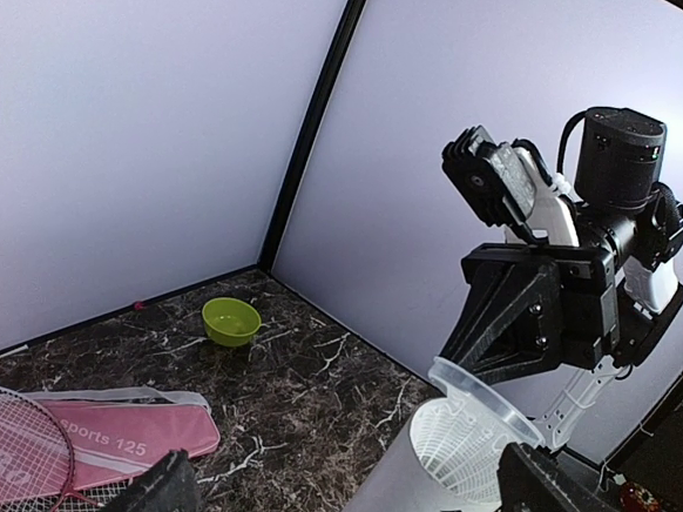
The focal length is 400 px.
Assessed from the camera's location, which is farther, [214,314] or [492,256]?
[214,314]

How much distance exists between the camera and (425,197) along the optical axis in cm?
83.9

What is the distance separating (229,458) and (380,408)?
0.315 meters

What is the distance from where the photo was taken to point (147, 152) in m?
0.616

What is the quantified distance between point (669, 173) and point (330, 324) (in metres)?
0.790

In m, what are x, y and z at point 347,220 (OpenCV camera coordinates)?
(0.015, -0.084, 0.951)

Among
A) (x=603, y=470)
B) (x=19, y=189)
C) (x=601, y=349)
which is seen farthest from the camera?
(x=603, y=470)

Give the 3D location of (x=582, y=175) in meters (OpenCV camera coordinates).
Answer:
(0.164, -0.055, 0.237)

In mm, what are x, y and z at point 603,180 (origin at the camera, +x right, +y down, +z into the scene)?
(171, -50, 221)

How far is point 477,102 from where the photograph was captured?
739mm

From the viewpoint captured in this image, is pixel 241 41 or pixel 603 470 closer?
pixel 241 41

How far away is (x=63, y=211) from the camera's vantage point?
52.4 centimetres

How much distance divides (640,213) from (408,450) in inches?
9.96

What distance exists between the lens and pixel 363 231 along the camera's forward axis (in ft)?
3.069

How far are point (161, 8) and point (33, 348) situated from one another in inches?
22.76

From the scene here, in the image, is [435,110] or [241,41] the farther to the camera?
[435,110]

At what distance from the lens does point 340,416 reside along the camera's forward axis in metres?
0.674

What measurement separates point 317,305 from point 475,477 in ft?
2.915

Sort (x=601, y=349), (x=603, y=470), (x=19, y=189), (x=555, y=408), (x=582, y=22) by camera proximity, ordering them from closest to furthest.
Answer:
(x=601, y=349) → (x=19, y=189) → (x=555, y=408) → (x=582, y=22) → (x=603, y=470)

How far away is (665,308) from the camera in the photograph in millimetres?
399

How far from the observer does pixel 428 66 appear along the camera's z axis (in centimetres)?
77.2

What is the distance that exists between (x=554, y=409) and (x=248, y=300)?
2.162 ft

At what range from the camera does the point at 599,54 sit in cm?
58.7
